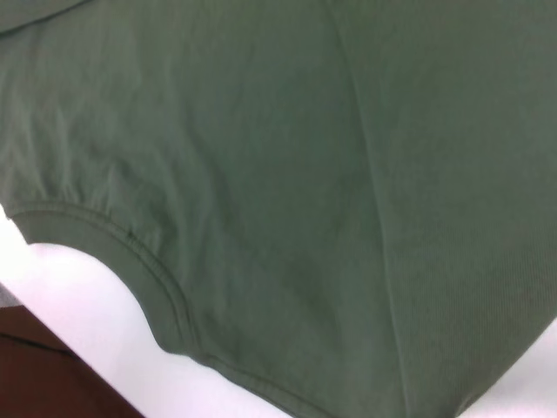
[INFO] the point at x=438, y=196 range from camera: 9.1 inches
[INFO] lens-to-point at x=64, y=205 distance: 13.6 inches
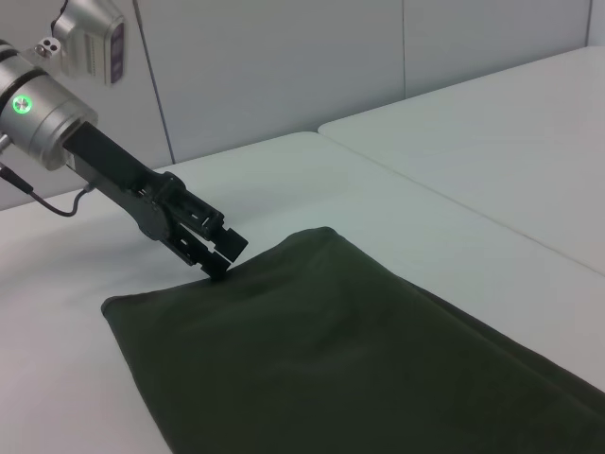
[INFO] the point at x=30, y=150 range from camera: 17.5 inches
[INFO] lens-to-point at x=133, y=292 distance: 19.7 inches
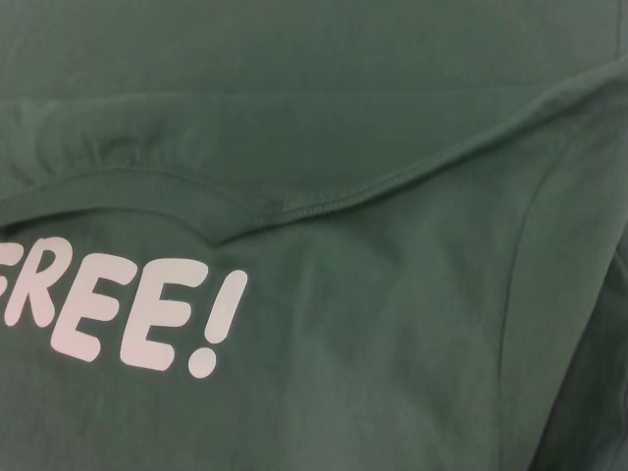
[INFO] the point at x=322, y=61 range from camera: 12.2 inches
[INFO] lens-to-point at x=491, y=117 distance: 10.4 inches
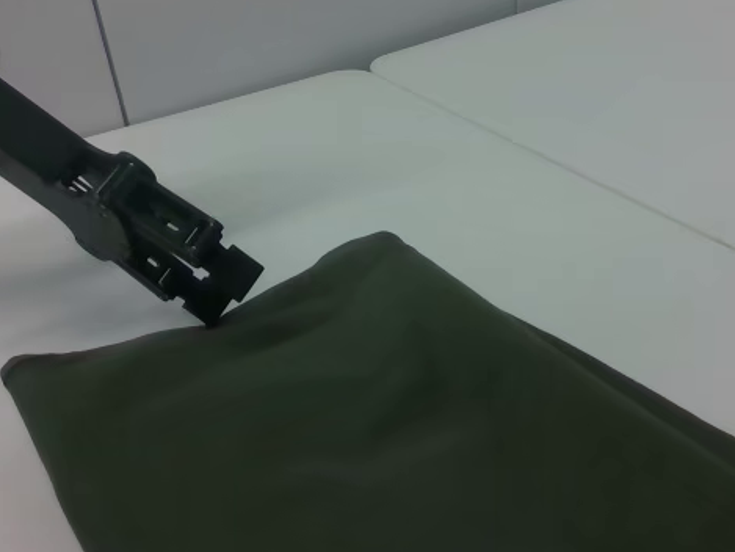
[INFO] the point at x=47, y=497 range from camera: 15.4 inches
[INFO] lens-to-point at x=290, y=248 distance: 21.6 inches
